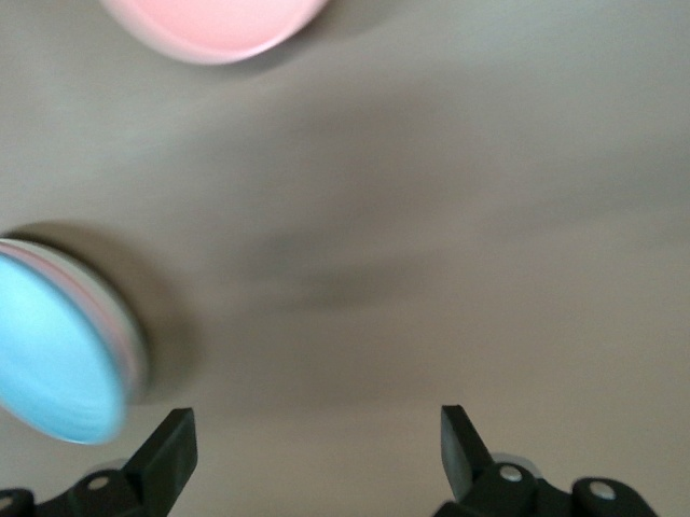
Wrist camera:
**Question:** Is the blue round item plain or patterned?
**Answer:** Plain blue

**Question:** How far left or right should I steer the arm to line up with the blue plate at x=54, y=355 (centimetres)? Round it.
**Answer:** 24 to the left

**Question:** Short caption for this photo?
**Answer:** Gripper above a pale surface with colorful round dishes

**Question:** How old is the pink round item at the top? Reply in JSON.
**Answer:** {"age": null, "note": "can't tell from the photo"}

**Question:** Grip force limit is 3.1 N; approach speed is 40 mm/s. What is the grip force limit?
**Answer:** 3.1 N

